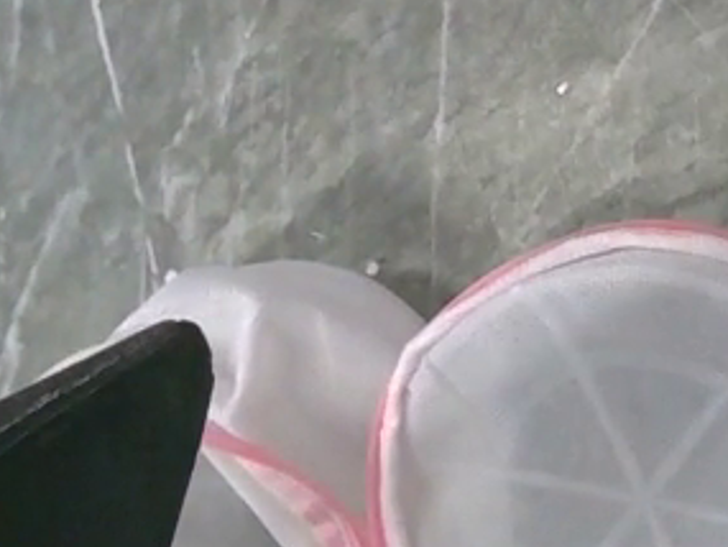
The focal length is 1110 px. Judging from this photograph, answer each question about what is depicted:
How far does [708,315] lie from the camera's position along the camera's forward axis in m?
0.28

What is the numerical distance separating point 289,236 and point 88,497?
1.009ft

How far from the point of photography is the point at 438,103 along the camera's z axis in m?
0.37

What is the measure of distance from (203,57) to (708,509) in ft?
0.88

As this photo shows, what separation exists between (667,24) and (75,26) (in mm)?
297

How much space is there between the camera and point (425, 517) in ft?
1.10

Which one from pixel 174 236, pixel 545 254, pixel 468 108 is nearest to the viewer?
pixel 545 254

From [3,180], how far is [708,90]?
0.36m

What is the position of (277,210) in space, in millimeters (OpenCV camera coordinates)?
(-31, -24, 430)

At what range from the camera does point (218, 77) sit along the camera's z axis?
17.75 inches

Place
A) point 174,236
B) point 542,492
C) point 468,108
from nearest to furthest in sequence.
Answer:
1. point 542,492
2. point 468,108
3. point 174,236

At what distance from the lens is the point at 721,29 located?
30.0cm

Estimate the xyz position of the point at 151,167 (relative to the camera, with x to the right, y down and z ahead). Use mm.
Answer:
(-85, -45, 482)

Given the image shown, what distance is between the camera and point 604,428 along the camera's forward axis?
31.6cm

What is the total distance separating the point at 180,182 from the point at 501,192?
0.535 ft

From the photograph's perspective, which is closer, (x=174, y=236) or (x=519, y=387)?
(x=519, y=387)

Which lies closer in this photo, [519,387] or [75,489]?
[75,489]

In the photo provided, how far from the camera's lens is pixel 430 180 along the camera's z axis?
0.38m

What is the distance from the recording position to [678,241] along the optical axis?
283 mm

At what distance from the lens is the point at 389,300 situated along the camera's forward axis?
35.1 centimetres

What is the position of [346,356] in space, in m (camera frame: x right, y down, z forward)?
(-0.004, 0.024, 0.340)

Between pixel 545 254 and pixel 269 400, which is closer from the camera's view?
pixel 545 254
